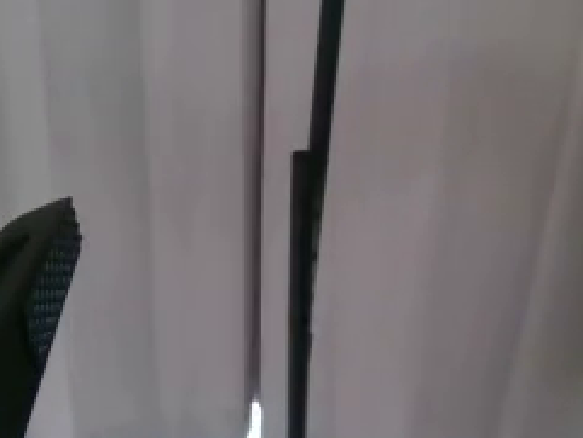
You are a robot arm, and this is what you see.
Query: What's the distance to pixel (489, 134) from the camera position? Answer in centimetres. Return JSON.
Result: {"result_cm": 102.0}
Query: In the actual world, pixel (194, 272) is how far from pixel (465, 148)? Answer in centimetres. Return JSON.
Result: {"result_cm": 43.3}
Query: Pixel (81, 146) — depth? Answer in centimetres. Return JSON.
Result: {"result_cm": 108.3}
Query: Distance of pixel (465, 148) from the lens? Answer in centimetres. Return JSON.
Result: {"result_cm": 103.0}
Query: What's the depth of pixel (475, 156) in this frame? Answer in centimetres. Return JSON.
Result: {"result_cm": 103.4}
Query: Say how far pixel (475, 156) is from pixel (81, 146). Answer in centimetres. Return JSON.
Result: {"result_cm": 52.8}
